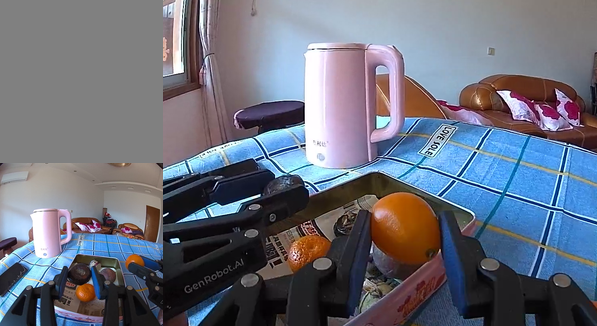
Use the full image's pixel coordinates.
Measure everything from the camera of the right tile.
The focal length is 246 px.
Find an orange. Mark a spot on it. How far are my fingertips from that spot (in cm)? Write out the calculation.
Where the fingertips would meet: pixel (405, 221), depth ≈ 12.9 cm
Orange: pixel (405, 228), depth ≈ 10.8 cm
Ahead = object depth − fingertip depth = 10.8 − 12.9 = -2.1 cm
Right of the fingertips ≈ 0.0 cm
Down from the fingertips ≈ -0.2 cm
Distance = √(ahead² + right² + down²) = √((-2.1)² + 0.0² + (-0.2)²) = 2.1 cm
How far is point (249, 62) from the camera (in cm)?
183.9
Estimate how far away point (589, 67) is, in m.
3.121
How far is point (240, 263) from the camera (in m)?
0.082
